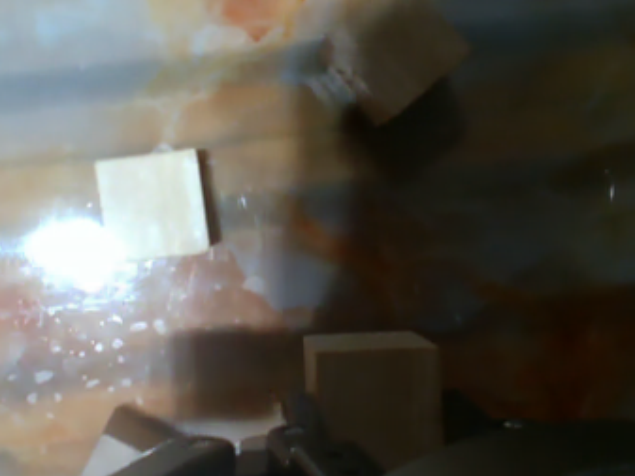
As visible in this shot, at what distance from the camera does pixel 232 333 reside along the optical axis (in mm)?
270

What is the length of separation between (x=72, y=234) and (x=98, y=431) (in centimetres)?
6.3

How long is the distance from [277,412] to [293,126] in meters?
0.09

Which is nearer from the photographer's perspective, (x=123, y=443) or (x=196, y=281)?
(x=123, y=443)

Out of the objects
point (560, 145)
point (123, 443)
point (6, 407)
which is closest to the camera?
point (123, 443)

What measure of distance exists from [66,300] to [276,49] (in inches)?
4.07

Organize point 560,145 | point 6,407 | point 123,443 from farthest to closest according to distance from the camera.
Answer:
1. point 560,145
2. point 6,407
3. point 123,443

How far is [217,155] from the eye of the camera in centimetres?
26.8

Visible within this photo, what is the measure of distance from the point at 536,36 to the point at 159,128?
124 millimetres

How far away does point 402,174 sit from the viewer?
27.6 cm

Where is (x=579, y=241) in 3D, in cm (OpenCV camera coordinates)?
(8.3, 0.1, 28.4)

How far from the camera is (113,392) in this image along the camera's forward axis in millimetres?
265

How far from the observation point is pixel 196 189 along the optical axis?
237mm

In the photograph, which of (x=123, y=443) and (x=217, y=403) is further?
(x=217, y=403)

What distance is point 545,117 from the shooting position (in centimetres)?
28.2

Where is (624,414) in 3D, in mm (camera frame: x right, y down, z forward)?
(98, 57, 288)

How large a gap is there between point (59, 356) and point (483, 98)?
6.21 inches

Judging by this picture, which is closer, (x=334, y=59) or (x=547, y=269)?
(x=334, y=59)

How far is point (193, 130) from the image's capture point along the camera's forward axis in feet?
0.87

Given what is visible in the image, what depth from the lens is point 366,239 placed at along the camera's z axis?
275mm

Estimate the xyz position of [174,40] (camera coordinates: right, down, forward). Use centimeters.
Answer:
(-4.5, -6.3, 26.5)

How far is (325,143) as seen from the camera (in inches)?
10.72

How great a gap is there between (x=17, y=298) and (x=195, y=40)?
0.324 feet
